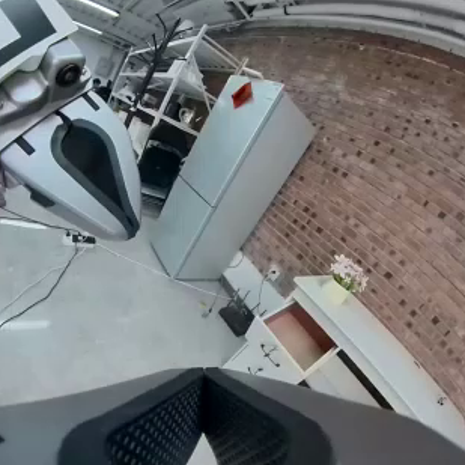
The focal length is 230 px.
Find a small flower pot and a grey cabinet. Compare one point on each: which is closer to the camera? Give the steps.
Small flower pot: pixel (345, 277), depth ≈ 93.4 cm
Grey cabinet: pixel (232, 176), depth ≈ 138.5 cm
Comparison: 93.4 < 138.5
Closer: small flower pot
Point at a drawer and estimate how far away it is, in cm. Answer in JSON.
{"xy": [298, 330], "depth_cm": 107.4}
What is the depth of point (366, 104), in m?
1.251
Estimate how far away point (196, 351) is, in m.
1.345
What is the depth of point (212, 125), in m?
1.487
